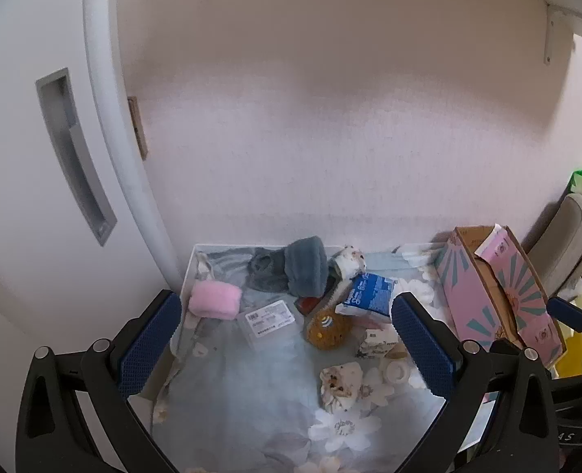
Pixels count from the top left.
<question>Let me know the depth of pixel 342,319.</question>
<answer>About 0.345 m.</answer>
<question>What's the camera depth reading for pixel 290,370?</question>
<answer>0.323 m, roughly.</answer>
<question>Pixel 173,390 from pixel 154,417, distance?</question>
<answer>Estimated: 0.053 m.</answer>
<question>Depth-wise, pixel 477,230 or pixel 173,390: which comes first?</question>
<answer>Pixel 173,390, by the look of it.</answer>
